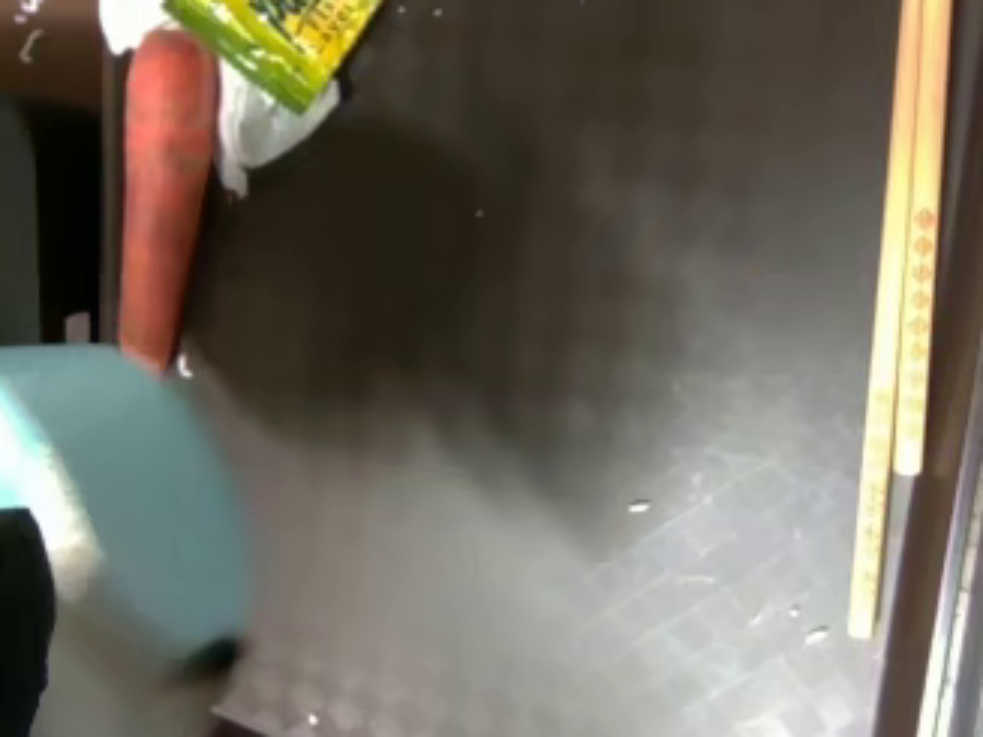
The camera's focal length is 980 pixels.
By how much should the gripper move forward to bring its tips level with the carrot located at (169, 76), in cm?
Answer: roughly 24.1 centimetres
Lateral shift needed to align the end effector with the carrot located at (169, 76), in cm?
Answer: 13.0 centimetres to the left
